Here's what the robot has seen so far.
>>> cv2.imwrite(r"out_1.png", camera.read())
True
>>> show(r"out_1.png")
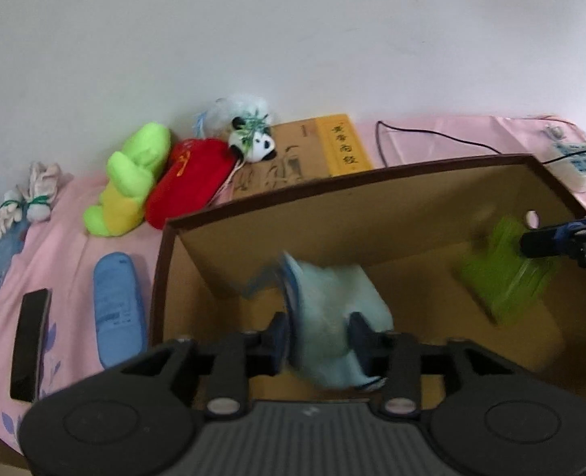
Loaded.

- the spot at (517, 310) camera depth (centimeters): 20.7
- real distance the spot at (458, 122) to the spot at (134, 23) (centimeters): 55.5
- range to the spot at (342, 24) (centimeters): 35.3
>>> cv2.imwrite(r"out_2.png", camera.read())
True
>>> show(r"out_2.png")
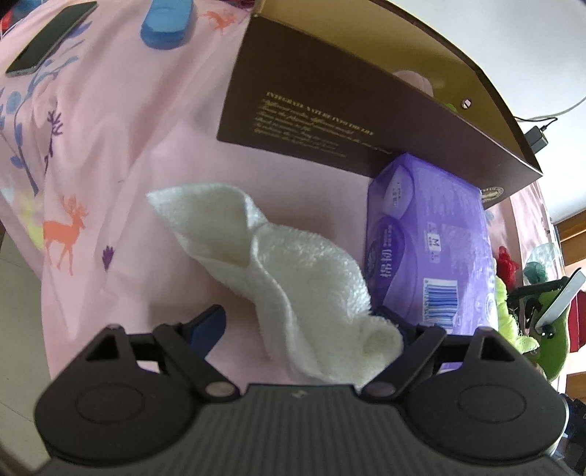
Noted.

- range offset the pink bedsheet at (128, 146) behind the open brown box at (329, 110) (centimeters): 3.4
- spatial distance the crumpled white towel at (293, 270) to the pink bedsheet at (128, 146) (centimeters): 18.8
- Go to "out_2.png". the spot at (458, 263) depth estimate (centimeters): 16.0
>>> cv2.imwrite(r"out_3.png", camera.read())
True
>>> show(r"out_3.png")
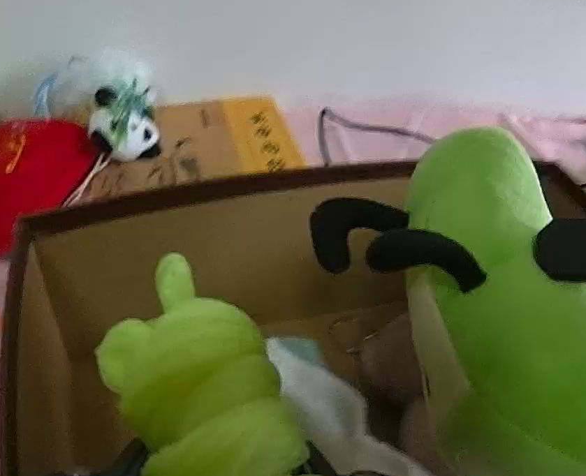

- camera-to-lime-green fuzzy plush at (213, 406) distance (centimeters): 12.1
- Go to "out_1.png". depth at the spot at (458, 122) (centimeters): 44.7
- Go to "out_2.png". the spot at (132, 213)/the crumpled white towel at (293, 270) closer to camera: crumpled white towel at (293, 270)
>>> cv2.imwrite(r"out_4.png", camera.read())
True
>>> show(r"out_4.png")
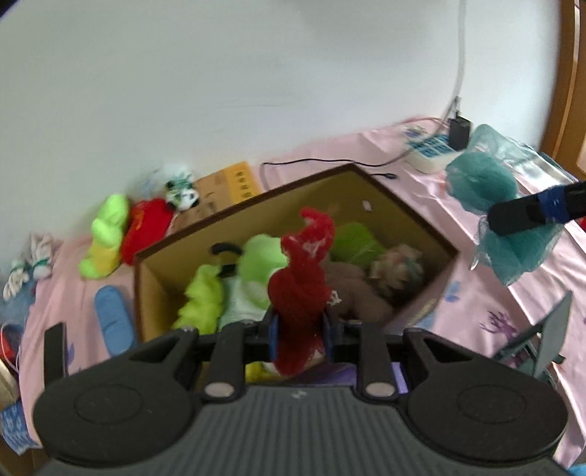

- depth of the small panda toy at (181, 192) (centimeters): 51.0
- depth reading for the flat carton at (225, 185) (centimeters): 56.1
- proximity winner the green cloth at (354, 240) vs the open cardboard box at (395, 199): open cardboard box
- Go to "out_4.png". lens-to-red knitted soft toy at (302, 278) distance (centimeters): 14.2
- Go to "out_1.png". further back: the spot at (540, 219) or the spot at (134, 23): spot at (134, 23)
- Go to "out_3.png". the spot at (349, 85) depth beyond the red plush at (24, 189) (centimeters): 20.8
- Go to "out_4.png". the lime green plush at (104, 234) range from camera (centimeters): 40.9
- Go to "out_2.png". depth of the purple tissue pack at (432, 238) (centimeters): 16.5
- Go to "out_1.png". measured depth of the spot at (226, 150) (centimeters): 38.7
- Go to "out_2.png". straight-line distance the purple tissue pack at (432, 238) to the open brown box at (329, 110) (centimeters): 10.6
